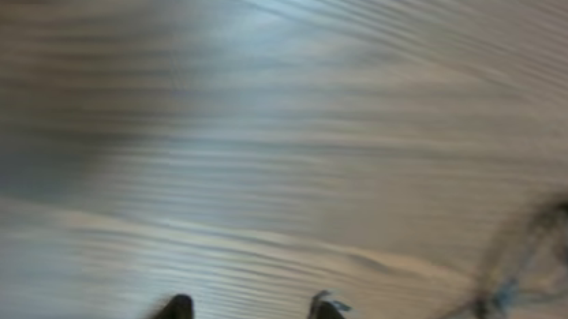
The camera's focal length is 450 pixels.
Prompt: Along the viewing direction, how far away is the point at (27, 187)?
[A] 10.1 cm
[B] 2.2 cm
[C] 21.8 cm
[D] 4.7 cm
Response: C

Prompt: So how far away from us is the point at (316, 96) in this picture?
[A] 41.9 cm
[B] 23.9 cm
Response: B

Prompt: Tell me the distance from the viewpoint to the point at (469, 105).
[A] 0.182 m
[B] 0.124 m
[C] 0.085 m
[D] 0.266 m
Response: D

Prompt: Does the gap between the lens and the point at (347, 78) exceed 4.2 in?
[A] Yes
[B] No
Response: A

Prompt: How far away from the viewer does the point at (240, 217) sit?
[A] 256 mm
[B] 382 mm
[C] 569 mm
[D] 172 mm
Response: A

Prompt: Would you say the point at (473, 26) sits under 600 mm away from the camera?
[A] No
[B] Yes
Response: B

